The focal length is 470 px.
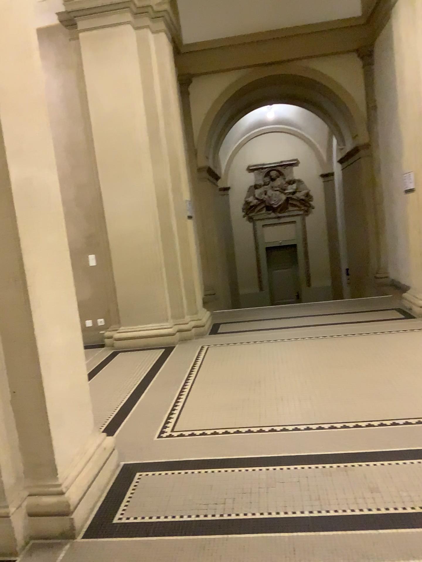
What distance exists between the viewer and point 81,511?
2330 mm

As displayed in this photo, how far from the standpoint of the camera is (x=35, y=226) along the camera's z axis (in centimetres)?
238

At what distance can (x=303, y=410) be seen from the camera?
3449 mm

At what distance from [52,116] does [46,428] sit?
5.53 ft

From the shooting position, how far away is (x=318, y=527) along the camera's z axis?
216cm

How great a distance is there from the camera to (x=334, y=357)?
181 inches

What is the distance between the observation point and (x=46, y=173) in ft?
8.00

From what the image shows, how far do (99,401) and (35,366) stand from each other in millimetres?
1927

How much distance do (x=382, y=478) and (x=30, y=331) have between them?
1.97m

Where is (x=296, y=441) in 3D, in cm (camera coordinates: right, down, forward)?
(56, 107, 300)

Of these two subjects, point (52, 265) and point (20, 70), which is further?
point (52, 265)

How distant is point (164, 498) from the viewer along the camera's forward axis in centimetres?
252

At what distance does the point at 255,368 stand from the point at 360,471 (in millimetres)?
2064

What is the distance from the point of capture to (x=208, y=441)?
3141mm

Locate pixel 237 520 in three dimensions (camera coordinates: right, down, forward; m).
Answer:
(0.13, 1.20, 2.28)

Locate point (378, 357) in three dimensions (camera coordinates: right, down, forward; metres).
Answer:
(1.59, 0.79, 4.42)

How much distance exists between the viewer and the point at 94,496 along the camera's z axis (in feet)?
8.17

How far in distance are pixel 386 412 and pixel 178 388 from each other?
1815mm

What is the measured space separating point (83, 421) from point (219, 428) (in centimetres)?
104
